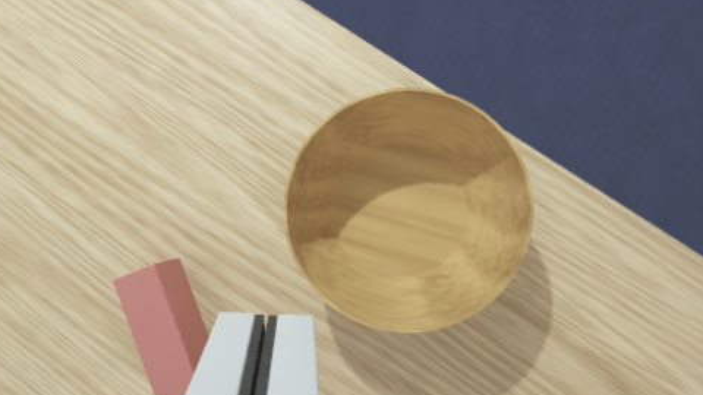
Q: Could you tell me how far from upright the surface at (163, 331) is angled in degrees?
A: approx. 90°
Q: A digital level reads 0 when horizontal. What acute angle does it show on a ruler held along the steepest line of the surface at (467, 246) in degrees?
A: approx. 54°
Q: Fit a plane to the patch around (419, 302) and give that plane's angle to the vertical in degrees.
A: approx. 26°
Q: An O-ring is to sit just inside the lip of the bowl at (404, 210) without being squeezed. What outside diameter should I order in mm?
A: approx. 83 mm
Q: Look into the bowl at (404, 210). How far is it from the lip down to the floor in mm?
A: approx. 34 mm
